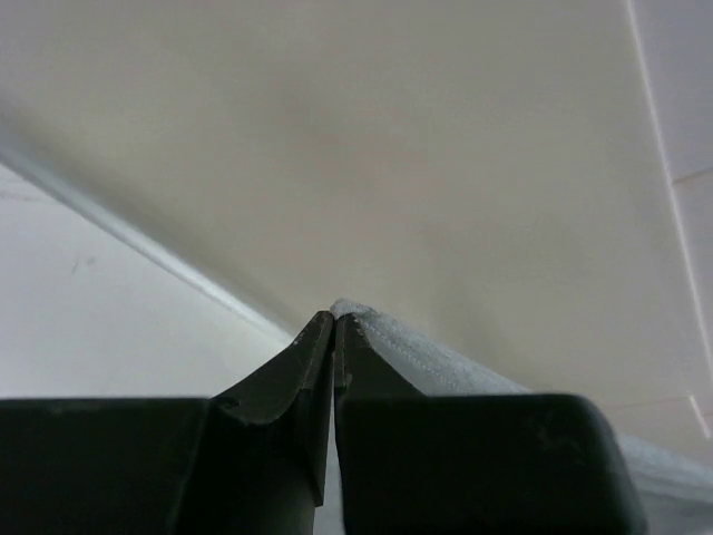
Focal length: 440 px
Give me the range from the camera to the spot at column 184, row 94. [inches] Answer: The spot at column 184, row 94 sits about 15.4 inches away.
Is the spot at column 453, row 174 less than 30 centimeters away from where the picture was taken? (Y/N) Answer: N
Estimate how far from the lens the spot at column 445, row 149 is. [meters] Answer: That's 0.407 meters.
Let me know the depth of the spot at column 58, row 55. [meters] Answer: Somewhere near 0.375 meters.
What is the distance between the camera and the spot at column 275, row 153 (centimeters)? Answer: 43.2 centimeters, roughly.
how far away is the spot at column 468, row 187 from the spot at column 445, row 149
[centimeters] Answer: 5.4 centimeters or so.
